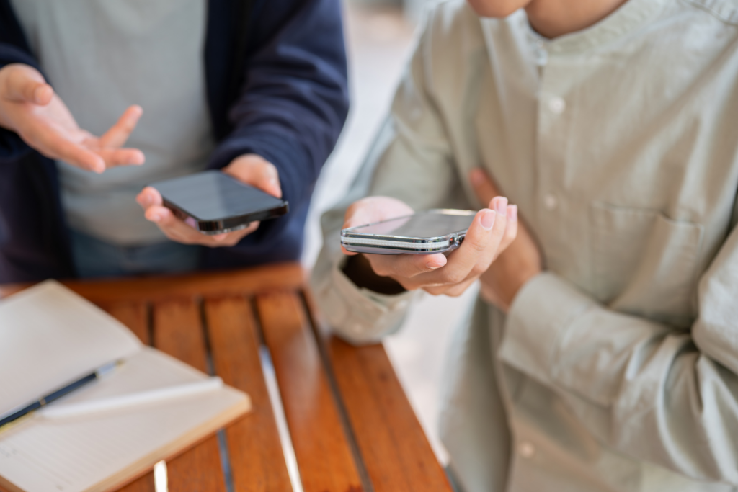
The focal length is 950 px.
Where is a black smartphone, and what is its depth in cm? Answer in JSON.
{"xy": [217, 202], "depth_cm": 92.9}
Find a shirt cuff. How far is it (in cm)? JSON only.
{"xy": [540, 324], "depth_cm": 98.5}
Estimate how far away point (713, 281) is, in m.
0.880
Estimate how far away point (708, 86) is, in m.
0.889
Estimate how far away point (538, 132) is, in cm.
100.4
